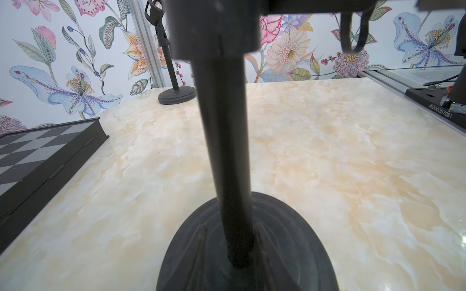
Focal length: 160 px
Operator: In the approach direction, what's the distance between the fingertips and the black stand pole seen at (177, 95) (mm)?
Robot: ~398 mm.
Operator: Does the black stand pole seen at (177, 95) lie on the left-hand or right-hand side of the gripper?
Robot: Left.
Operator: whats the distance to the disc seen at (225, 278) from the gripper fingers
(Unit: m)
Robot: ~0.020 m.
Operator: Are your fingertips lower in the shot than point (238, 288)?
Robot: No.
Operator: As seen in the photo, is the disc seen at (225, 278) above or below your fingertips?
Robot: Below.
